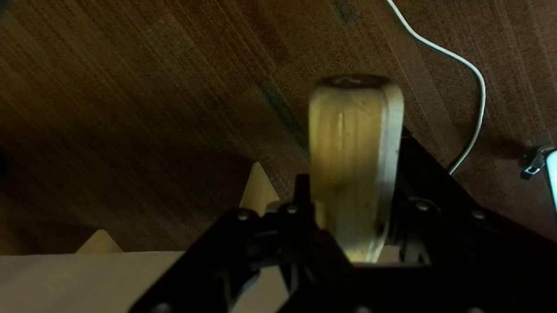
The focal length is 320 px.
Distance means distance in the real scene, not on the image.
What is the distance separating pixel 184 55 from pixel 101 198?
0.62 metres

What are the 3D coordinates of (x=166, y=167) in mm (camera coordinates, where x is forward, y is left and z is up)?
(1097, 395, -36)

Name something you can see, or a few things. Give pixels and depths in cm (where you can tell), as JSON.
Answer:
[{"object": "white cable", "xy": [474, 70]}, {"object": "pale wooden handle", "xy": [355, 130], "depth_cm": 12.0}]

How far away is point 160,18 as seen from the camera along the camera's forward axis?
0.90 meters

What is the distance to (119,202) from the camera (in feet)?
3.81

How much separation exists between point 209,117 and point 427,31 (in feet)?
2.29

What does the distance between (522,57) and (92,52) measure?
49.73 inches

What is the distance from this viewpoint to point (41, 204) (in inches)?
45.76

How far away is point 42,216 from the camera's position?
118.7 centimetres

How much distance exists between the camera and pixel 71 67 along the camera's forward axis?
37.57 inches

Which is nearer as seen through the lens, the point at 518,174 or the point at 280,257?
the point at 280,257

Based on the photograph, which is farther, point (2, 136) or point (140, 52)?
point (2, 136)

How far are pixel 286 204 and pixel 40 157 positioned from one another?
1252mm

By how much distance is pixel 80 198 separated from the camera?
1152mm

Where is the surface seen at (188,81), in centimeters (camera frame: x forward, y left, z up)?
(97.4, 28.3, 23.0)

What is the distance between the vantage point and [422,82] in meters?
0.97

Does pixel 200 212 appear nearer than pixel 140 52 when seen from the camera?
No

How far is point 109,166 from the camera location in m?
1.09
